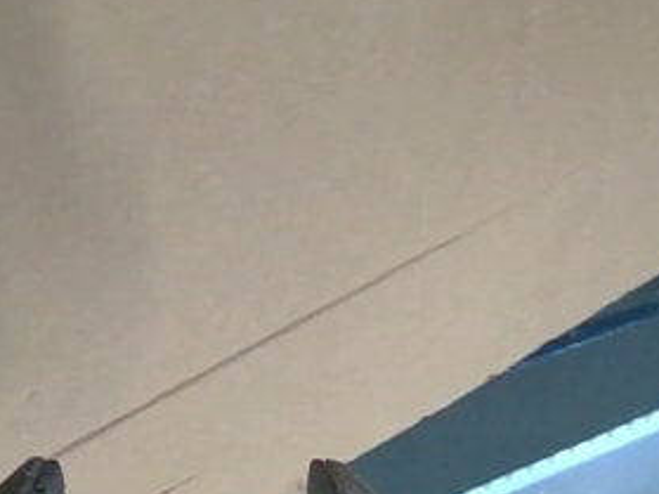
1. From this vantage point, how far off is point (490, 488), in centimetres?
About 40.0 cm from the camera.
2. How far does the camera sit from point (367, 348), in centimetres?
About 24.0 cm from the camera.
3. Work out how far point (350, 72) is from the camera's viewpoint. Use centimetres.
It's roughly 20.4 cm from the lens.
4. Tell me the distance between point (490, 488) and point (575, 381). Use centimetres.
approx 5.2 cm
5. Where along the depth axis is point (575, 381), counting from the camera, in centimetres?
It's about 40.1 cm away.
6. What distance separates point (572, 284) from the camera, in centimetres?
Roughly 27.6 cm.
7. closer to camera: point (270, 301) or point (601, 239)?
Point (270, 301).
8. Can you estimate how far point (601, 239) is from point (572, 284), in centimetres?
Approximately 1.3 cm.
